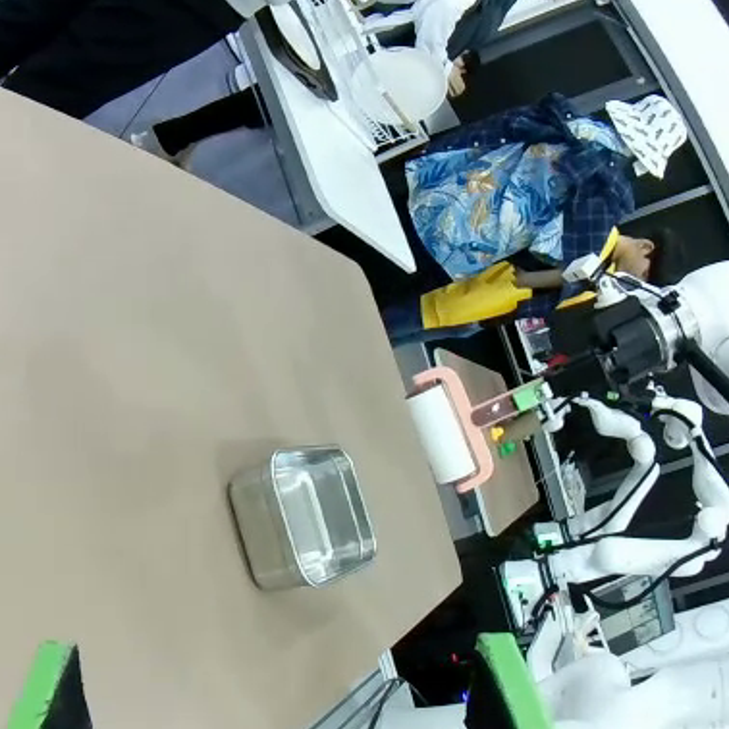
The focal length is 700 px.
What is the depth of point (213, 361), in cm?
67.3
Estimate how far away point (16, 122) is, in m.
0.511
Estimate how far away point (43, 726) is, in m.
0.114
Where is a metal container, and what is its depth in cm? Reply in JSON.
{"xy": [284, 523], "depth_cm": 58.0}
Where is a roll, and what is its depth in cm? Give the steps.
Location: (438, 427)
Endpoints: (424, 392), (459, 480)
Apparent size = √((459 − 424)² + (480 − 392)²) = 95 px
Actual size ≈ 10.0 cm
Distance = focal length × actual size / apparent size = 700 × 10.0 / 95 = 73.7 cm
